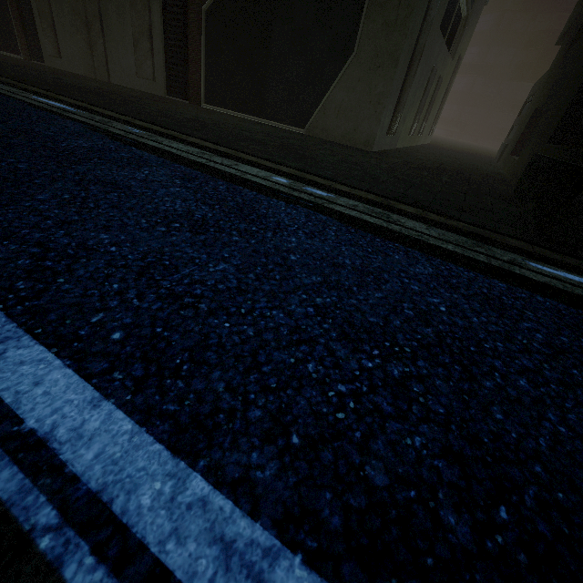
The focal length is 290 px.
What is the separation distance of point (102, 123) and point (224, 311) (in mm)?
5253

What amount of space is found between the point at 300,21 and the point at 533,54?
3998 cm

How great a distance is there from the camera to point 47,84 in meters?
7.53

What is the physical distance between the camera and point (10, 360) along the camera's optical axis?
1.04 m

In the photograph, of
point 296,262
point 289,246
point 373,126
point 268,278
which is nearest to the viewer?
point 268,278

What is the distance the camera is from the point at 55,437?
2.81 feet

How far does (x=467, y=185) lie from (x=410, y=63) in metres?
4.15

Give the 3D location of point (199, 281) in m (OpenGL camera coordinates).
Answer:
(-0.52, 0.05, -1.63)

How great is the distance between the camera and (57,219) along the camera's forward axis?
6.30ft

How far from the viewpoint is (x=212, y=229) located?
2230 mm

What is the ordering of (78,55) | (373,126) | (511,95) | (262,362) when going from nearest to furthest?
(262,362)
(373,126)
(78,55)
(511,95)

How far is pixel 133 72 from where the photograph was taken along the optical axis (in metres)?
11.0

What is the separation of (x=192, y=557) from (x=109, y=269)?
1.38 meters

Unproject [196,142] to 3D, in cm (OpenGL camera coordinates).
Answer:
(-157, 246, -481)

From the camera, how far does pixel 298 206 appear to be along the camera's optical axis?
10.1ft

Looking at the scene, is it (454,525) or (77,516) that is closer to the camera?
(77,516)

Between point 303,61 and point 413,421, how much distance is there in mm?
9749

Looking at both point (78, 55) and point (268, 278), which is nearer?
point (268, 278)

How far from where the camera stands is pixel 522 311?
2.03 metres

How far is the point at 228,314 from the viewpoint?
1445 millimetres

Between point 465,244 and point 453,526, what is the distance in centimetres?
279

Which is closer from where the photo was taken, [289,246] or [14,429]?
[14,429]

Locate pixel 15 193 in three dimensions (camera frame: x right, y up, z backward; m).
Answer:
(-2.01, 0.72, -2.13)
